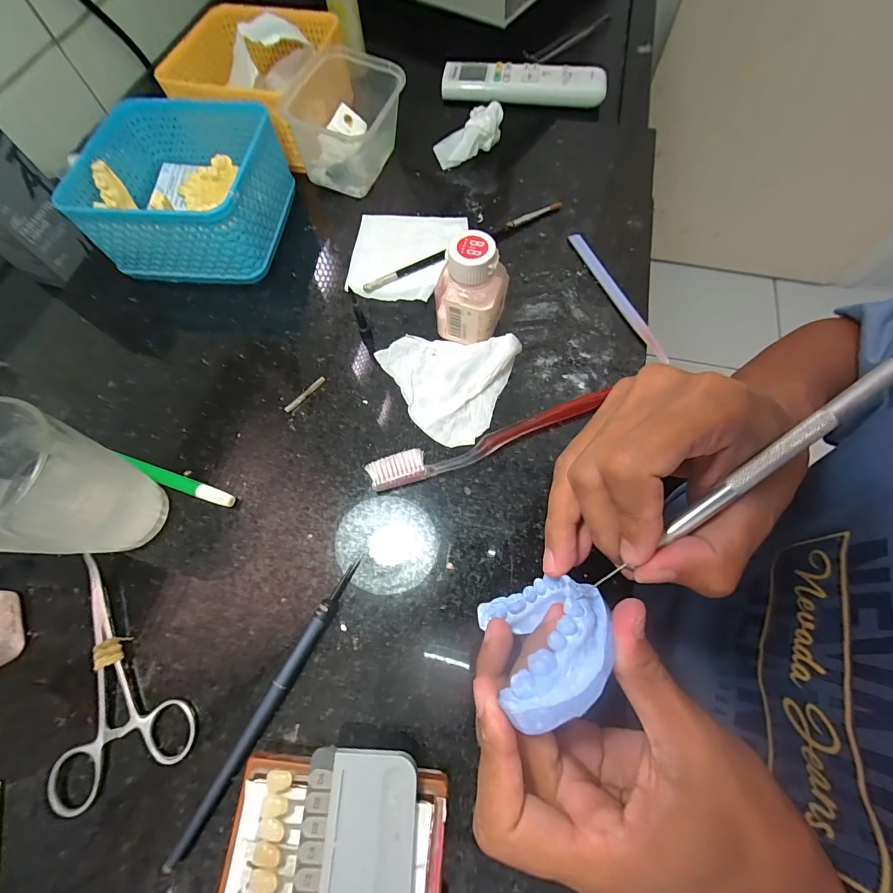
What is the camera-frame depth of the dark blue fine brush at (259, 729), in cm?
20.7
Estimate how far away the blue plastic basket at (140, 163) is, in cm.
32.0
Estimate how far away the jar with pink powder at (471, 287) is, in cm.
26.2
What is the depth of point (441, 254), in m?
0.320
